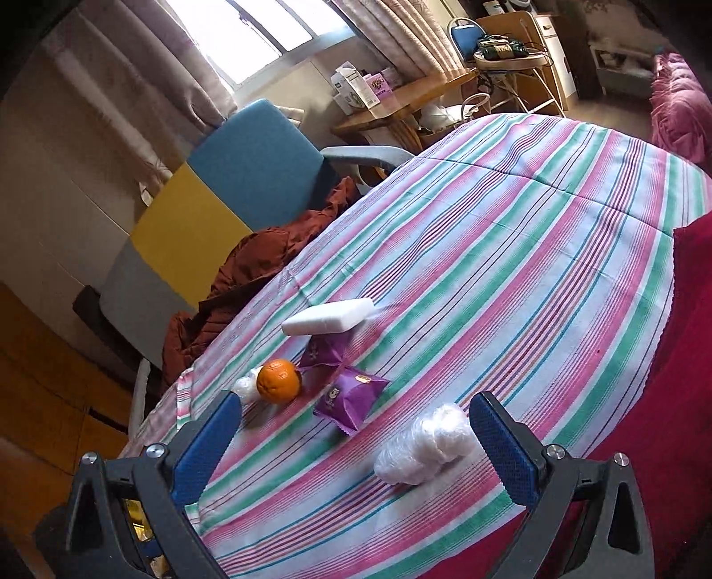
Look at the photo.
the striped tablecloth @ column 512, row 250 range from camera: 24.0cm.
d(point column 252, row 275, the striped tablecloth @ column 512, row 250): 51.3cm.
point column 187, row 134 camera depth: 77.1cm.
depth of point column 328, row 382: 28.4cm.
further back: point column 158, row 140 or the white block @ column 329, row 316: Point column 158, row 140.
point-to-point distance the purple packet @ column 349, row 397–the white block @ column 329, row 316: 8.1cm.
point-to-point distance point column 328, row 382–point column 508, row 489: 23.1cm.
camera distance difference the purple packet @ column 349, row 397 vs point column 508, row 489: 15.2cm.
